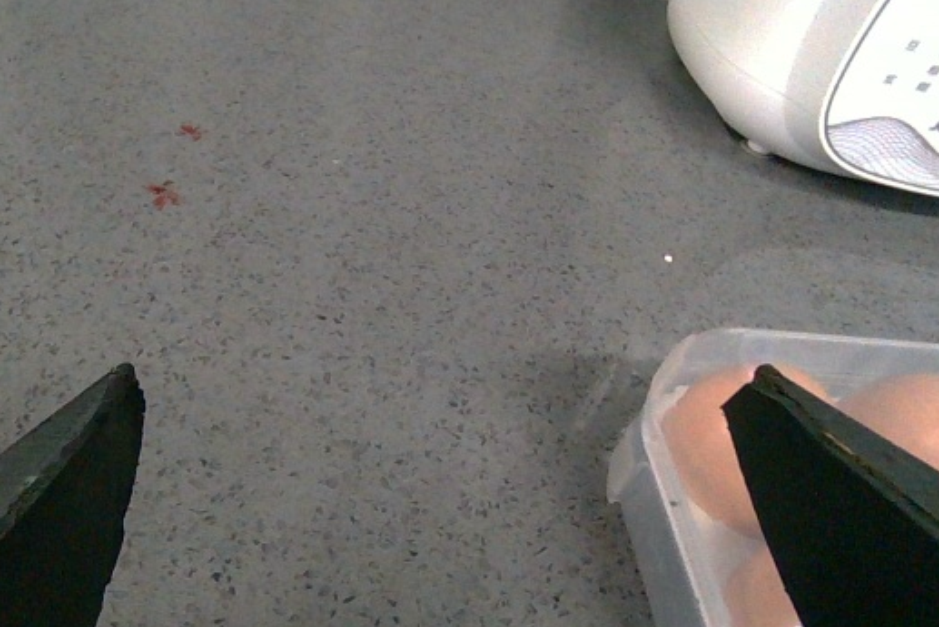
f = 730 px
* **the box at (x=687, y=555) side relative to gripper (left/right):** Right
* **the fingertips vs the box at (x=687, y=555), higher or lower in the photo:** Higher
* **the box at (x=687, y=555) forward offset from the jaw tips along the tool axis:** 1.2in
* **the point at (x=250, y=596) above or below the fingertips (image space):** Below
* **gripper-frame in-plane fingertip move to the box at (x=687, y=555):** 2.5in right / 3.1in down
